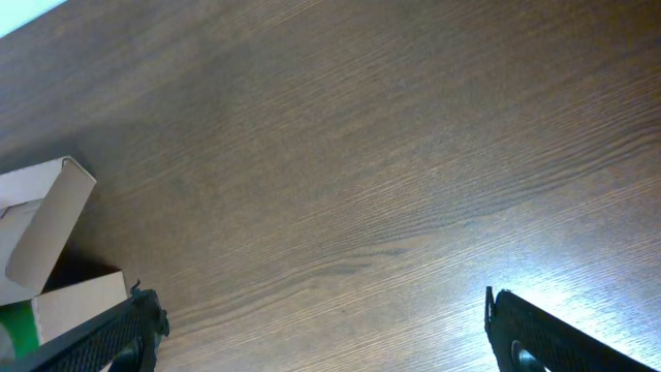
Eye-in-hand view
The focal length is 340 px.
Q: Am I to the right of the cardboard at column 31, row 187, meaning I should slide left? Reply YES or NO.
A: YES
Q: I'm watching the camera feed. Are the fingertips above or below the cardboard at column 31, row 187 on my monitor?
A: below
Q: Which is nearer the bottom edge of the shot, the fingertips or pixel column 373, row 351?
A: pixel column 373, row 351
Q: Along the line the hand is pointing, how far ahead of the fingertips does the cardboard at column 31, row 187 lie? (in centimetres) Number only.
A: 27.2
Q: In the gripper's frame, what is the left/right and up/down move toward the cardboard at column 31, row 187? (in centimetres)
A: left by 34.3, down by 9.0
